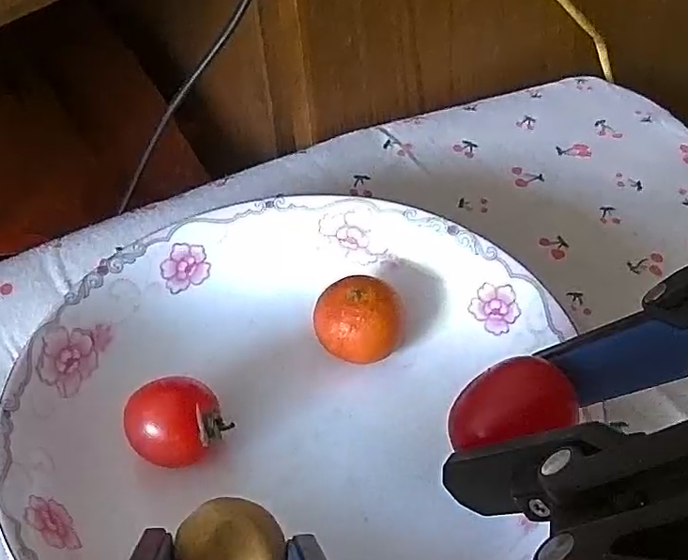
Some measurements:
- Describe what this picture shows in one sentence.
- Robot grippers reach over a white floral plate holding small round produce, on a table covered with a cherry-patterned cloth.
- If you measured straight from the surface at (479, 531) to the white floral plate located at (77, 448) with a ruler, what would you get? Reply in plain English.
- Roughly 12.7 cm.
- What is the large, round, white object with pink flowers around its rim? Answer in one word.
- Plate
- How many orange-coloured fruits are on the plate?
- There is one orange-coloured fruit on the plate.
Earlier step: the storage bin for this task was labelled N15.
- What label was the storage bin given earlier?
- The storage bin was labelled N15.
